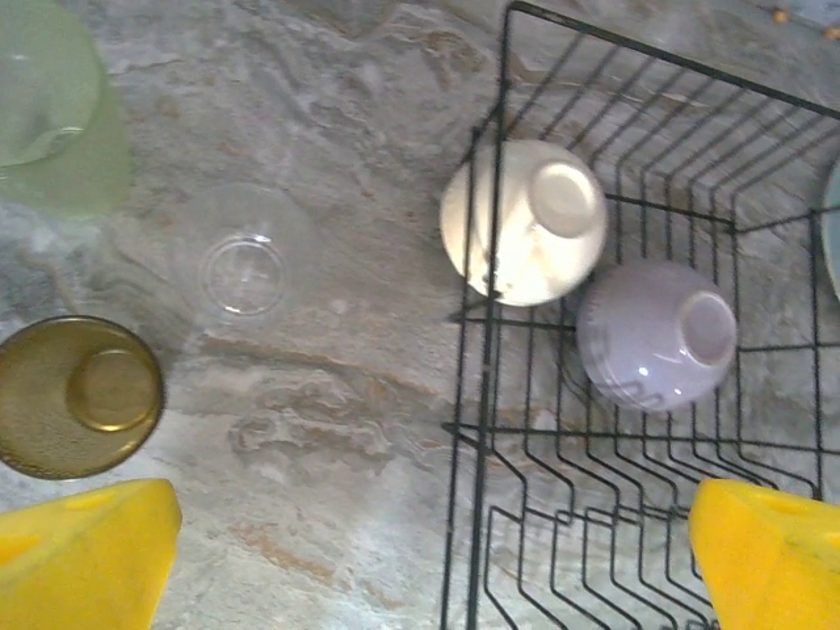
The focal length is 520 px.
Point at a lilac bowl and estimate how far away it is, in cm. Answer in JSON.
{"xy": [656, 331], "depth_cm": 33.2}
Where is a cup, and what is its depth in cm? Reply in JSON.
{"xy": [79, 394], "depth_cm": 29.5}
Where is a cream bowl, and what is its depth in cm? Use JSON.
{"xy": [525, 223], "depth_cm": 30.7}
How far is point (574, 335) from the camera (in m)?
0.41
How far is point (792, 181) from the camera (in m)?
0.51
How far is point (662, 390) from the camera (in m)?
0.34
